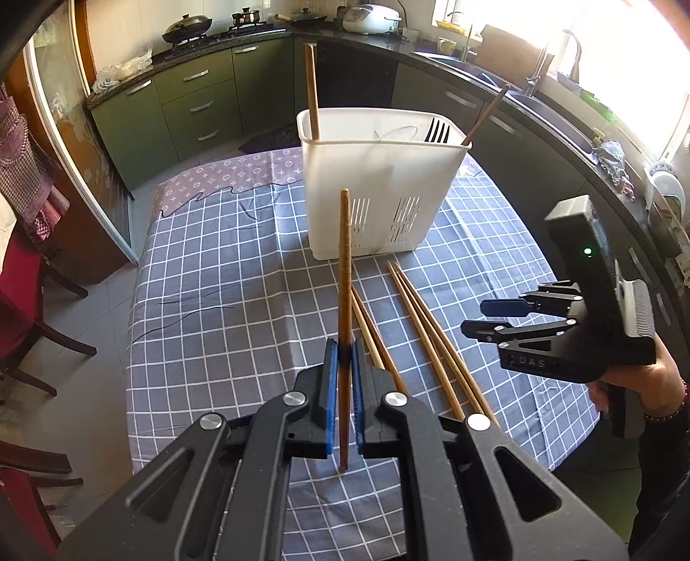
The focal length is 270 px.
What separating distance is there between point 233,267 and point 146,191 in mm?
1692

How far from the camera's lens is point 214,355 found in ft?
0.791

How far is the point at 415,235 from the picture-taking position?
0.291 m

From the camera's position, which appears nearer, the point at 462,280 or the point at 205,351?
the point at 205,351

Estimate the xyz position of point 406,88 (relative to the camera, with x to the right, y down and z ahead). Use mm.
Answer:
(252, -767, 822)

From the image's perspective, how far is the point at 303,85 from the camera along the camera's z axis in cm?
133.1

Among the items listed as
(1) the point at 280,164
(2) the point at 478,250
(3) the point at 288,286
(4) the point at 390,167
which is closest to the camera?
(4) the point at 390,167

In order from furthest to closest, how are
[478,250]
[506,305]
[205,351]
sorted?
[478,250], [205,351], [506,305]

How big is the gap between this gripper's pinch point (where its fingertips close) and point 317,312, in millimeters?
145

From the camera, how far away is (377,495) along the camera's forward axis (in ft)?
0.605

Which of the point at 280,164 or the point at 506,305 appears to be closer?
the point at 506,305

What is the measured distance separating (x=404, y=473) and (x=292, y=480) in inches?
7.57

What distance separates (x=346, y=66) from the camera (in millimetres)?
974

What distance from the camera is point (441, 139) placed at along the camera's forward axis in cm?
22.1

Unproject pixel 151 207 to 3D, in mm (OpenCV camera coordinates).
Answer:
(-1179, -463, 1279)

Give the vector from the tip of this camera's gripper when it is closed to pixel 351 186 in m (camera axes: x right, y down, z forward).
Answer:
(0.008, -0.114, 0.078)

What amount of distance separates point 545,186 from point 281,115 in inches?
66.44

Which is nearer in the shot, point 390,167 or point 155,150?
point 390,167

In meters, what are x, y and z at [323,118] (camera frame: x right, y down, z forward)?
(-0.017, -0.145, 0.203)

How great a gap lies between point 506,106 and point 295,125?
155.2cm

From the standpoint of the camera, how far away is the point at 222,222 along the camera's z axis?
1.074ft

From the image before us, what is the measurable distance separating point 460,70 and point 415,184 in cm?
89.9

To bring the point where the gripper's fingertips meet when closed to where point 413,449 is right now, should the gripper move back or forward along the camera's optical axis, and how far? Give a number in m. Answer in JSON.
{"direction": "back", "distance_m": 0.073}

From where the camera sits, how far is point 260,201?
1.140 ft

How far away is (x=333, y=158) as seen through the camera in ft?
0.591

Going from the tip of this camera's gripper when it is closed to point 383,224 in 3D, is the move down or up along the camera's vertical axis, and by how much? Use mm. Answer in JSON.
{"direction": "up", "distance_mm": 94}

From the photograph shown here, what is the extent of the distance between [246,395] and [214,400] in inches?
1.34
